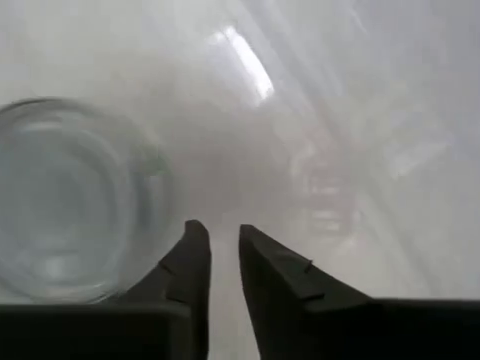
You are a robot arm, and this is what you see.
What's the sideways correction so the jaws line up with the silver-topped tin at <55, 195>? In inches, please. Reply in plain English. The sideways correction needed to align the end effector with the silver-topped tin at <55, 195> is 3.2 inches to the left.
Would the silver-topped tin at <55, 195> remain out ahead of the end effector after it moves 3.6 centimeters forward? Yes.
